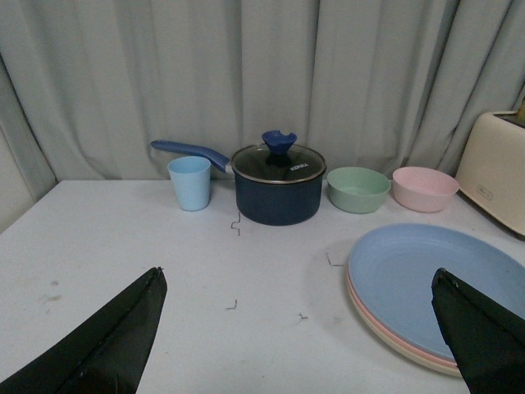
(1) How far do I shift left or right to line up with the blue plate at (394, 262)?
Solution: 18.1 cm right
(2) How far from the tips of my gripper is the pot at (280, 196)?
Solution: 43.1 cm
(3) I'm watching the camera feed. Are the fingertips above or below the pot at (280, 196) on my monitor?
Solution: below
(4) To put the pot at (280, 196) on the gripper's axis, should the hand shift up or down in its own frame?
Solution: down
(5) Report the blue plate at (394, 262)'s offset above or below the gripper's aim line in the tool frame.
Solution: 23.8 cm down
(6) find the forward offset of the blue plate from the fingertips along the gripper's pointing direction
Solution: 28.3 cm
